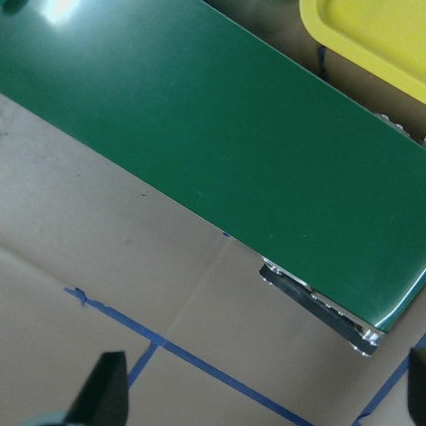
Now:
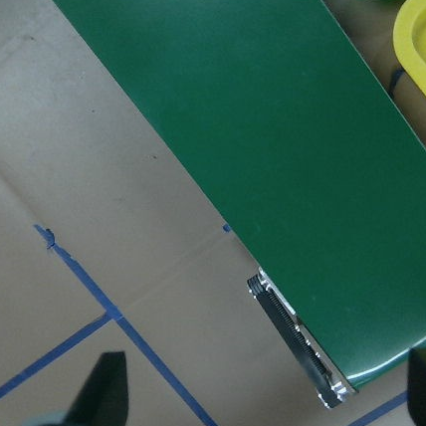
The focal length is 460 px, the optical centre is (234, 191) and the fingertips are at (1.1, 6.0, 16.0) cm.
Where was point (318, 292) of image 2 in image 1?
[319, 259]
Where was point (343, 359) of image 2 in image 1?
[364, 310]
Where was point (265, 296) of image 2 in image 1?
[279, 279]
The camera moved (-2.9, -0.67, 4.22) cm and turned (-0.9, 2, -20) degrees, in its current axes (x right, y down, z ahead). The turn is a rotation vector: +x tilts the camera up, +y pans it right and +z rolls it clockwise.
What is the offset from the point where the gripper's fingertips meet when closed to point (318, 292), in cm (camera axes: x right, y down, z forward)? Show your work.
In image 1: (319, 259)
Lens distortion: small
Corrected for the turn = (319, 259) rotated by (0.9, -2, 20) degrees = (276, 273)
Disparity in x = 276 - 318 = -42 px
Pixels from centre = 276 - 234 = 42 px
Depth = (focal length × move right - pixels from centre × move ahead) / disparity = (460 × (-2.9) - 42 × 4.22) / (-42) = (-1334 - 177.24) / (-42) = -1511.24 / (-42) = 36.0 cm
Right of the camera = (x - centre x) × depth / focal length = (318 - 234) × 36.0 / 460 = 6.6 cm
Down from the camera = (y - centre y) × depth / focal length = (292 - 191) × 36.0 / 460 = 7.9 cm
Offset = (right, down, depth) - fingertips = (6.6, 7.9, 36.0) - (1.1, 6.0, 16.0) = (5.5, 1.9, 20.0) cm
Between the fingers? no
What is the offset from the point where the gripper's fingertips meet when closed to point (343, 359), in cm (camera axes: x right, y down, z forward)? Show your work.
In image 1: (364, 310)
Lens distortion: small
Corrected for the turn = (364, 310) rotated by (0.9, -2, 20) degrees = (300, 336)
Disparity in x = 300 - 343 = -43 px
Pixels from centre = 300 - 234 = 66 px
Depth = (focal length × move right - pixels from centre × move ahead) / disparity = (460 × (-2.9) - 66 × 4.22) / (-43) = (-1334 - 278.52) / (-43) = -1612.52 / (-43) = 37.5 cm
Right of the camera = (x - centre x) × depth / focal length = (343 - 234) × 37.5 / 460 = 8.9 cm
Down from the camera = (y - centre y) × depth / focal length = (359 - 191) × 37.5 / 460 = 13.7 cm
Offset = (right, down, depth) - fingertips = (8.9, 13.7, 37.5) - (1.1, 6.0, 16.0) = (7.8, 7.7, 21.5) cm
Between the fingers? no
